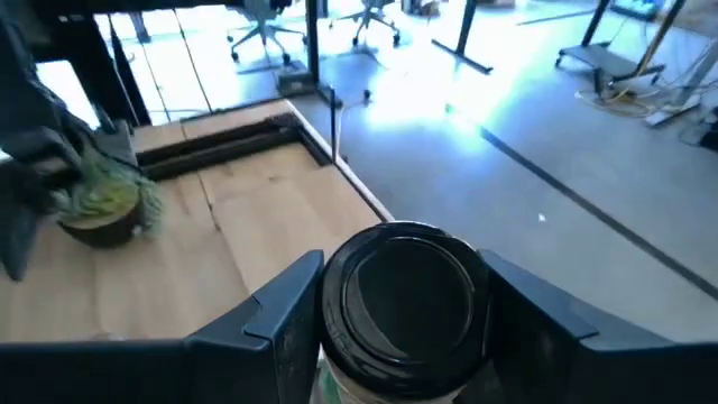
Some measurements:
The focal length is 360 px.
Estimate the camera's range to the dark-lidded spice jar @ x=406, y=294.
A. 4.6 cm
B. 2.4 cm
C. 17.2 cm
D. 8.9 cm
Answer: D.
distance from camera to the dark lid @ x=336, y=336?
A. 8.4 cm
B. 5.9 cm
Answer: A.
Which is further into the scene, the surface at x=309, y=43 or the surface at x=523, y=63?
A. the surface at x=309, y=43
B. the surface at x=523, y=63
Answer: B.
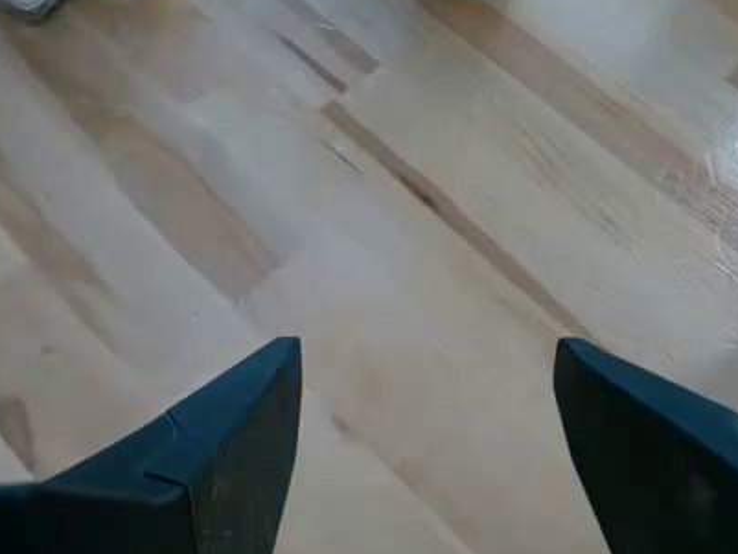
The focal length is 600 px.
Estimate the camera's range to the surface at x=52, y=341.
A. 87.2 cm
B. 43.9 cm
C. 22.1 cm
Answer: C.
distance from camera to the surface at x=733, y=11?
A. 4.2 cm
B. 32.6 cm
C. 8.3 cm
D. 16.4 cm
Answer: B.
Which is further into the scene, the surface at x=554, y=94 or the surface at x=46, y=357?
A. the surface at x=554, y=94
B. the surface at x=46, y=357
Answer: A.
